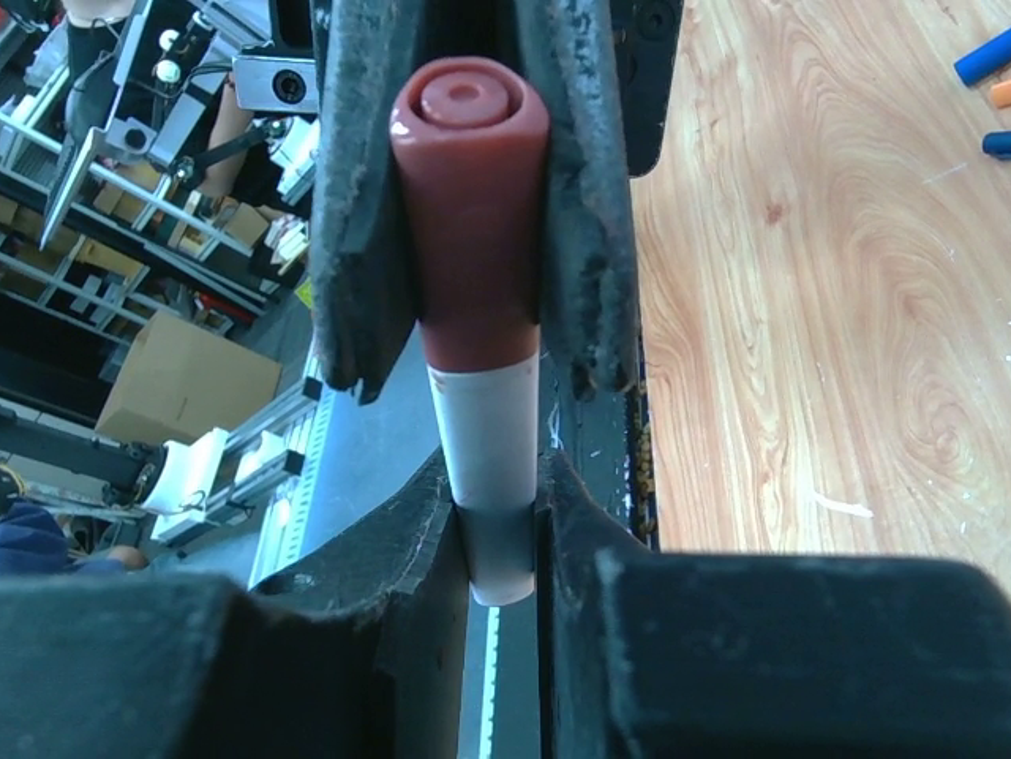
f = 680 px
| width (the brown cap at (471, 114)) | 13 millimeters. |
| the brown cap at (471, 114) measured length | 36 millimeters. |
